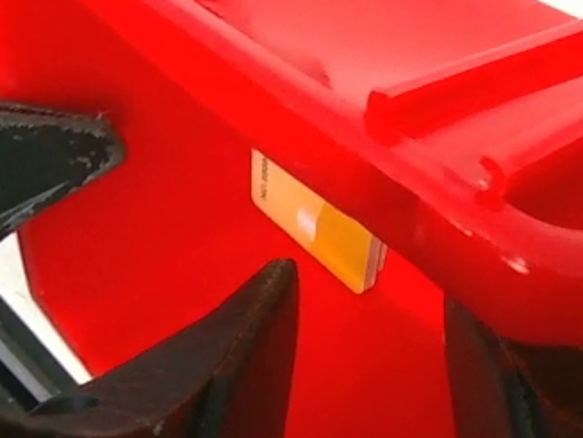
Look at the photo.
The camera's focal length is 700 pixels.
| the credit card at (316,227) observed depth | 20.1 cm |
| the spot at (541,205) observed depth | 9.3 cm |
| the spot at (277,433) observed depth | 12.4 cm |
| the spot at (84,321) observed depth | 20.4 cm |
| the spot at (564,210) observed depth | 9.4 cm |
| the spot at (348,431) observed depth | 17.4 cm |
